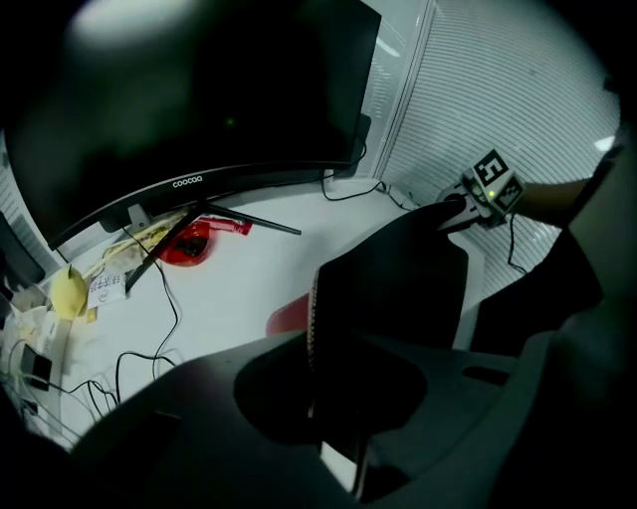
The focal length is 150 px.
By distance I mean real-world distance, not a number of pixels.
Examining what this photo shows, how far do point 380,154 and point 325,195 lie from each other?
17.91 inches

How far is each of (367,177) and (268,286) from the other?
697 millimetres

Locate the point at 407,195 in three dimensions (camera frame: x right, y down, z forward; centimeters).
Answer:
(40.4, -26.7, 62.8)

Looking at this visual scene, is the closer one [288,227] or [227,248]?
[227,248]

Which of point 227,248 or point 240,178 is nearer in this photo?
point 227,248

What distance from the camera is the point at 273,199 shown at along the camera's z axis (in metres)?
0.358

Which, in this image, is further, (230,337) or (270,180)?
(270,180)

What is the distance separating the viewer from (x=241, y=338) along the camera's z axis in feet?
0.473

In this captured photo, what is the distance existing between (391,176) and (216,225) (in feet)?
2.487

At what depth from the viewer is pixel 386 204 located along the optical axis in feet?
1.557

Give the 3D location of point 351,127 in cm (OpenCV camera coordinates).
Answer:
(5.9, -24.8, 24.6)

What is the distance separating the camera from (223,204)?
1.015 ft

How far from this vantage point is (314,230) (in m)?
0.301

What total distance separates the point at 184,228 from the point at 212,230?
0.052 metres

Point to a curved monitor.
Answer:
(199, 89)

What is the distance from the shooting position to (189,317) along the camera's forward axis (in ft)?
0.461

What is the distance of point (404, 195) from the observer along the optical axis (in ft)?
2.021

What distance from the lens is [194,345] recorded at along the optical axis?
0.396 ft
